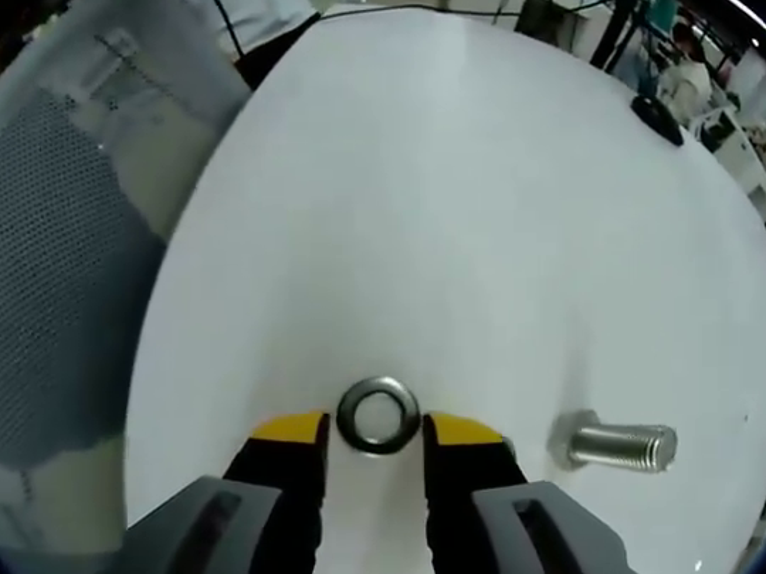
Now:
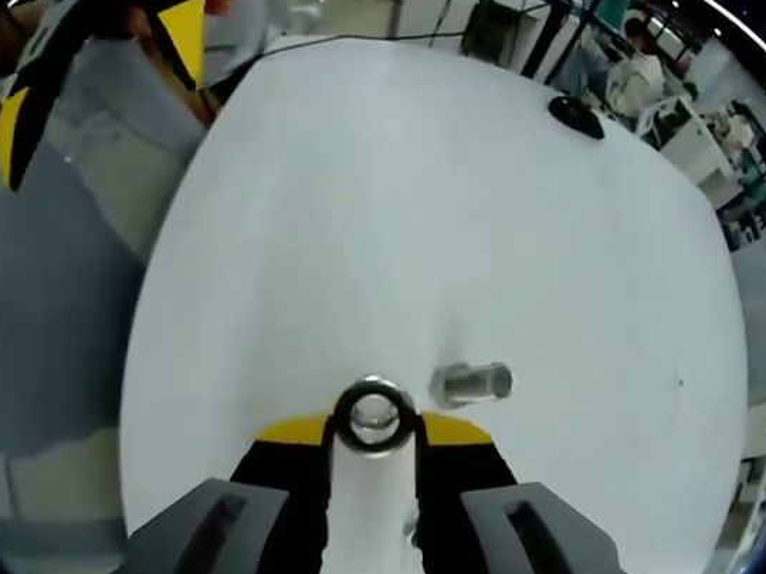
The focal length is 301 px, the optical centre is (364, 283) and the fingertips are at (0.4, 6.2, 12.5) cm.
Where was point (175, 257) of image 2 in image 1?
[199, 236]
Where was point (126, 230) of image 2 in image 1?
[149, 207]
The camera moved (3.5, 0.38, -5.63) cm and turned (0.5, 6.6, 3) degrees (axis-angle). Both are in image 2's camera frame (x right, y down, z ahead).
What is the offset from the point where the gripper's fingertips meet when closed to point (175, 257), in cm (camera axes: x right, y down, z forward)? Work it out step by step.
Match in image 1: (199, 236)
Lens distortion: too large to triangulate
Depth ≈ 20.4 cm
Right of the camera ≈ -15.0 cm
Down from the camera ≈ -2.1 cm
From the fingertips = (right, down, depth) - fingertips = (-15.0, -2.1, 20.4) - (0.4, 6.2, 12.5) = (-15.4, -8.3, 7.9) cm
Between the fingers? no
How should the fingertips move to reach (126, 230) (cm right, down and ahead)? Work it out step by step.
Match in image 1: (149, 207)
Lens distortion: too large to triangulate
Depth ≈ 19.3 cm
Right of the camera ≈ -20.1 cm
Down from the camera ≈ -4.5 cm
From the fingertips = (right, down, depth) - fingertips = (-20.1, -4.5, 19.3) - (0.4, 6.2, 12.5) = (-20.5, -10.7, 6.8) cm
Between the fingers? no
